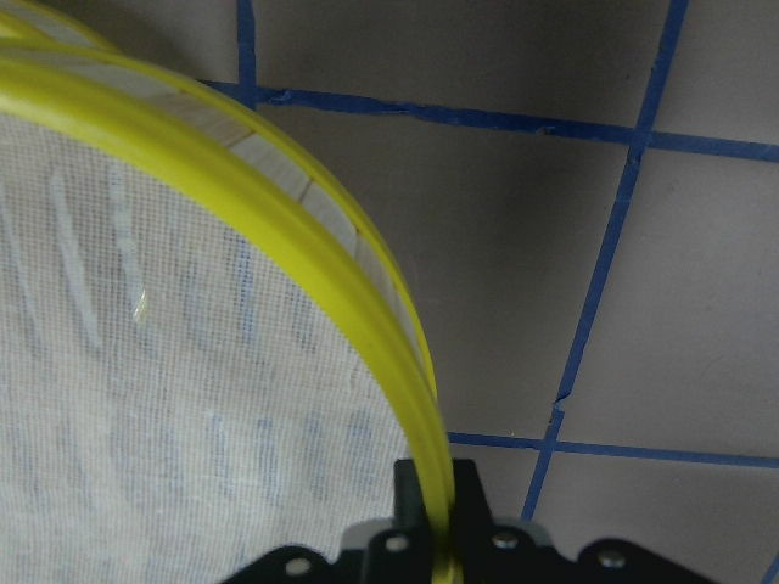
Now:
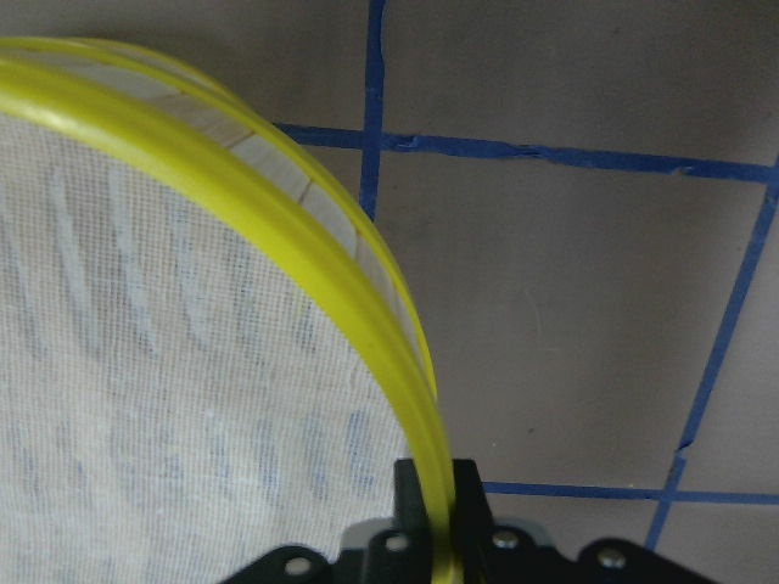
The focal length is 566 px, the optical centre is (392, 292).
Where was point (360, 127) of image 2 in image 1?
[235, 80]
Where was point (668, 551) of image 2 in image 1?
[554, 499]
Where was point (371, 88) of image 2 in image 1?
[243, 41]
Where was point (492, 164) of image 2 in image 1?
[363, 119]
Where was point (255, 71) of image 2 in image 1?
[131, 22]
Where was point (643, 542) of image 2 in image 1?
[529, 488]
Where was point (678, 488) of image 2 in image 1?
[558, 439]
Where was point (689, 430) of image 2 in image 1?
[566, 382]
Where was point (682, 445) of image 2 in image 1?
[559, 397]
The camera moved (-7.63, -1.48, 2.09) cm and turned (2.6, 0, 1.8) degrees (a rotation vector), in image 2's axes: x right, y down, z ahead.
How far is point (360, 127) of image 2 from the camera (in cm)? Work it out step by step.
Same point in image 1: (235, 80)
Lens distortion: small
Without the rotation = (235, 80) rotated by (-2.6, 0, -1.8) degrees = (231, 114)
Parallax in x = 231 - 360 = -129 px
Pixels from centre = 231 - 392 = -161 px
Depth = (focal length * move right - pixels from centre * move ahead) / parallax = (566 * (-7.63) - (-161) * 2.09) / (-129) = (-4318.58 - (-336.49)) / (-129) = -3982.09 / (-129) = 30.9 cm
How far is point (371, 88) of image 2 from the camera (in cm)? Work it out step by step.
Same point in image 1: (243, 41)
Lens distortion: small
Without the rotation = (243, 41) rotated by (-2.6, 0, -1.8) degrees = (238, 76)
Parallax in x = 238 - 371 = -133 px
Pixels from centre = 238 - 392 = -154 px
Depth = (focal length * move right - pixels from centre * move ahead) / parallax = (566 * (-7.63) - (-154) * 2.09) / (-133) = (-4318.58 - (-321.86)) / (-133) = -3996.72 / (-133) = 30.1 cm
